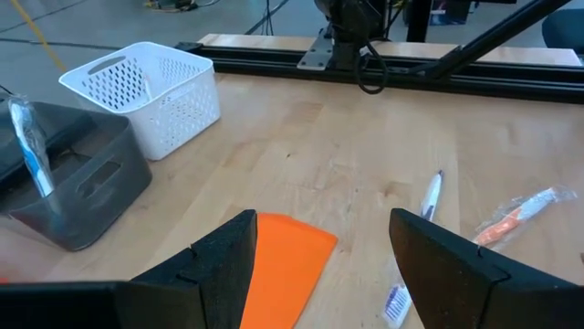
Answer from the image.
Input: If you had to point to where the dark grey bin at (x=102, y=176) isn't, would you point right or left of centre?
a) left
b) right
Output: b)
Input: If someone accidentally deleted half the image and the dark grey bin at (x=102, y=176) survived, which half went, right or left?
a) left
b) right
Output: b)
